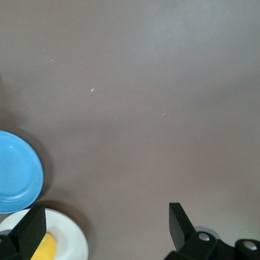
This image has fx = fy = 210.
The lateral and vertical move bringing the gripper in line with the lemon at column 48, row 248 is 6.1 inches left and 9.5 inches down.
The range from the camera to the lemon at column 48, row 248 is 18.6 inches.
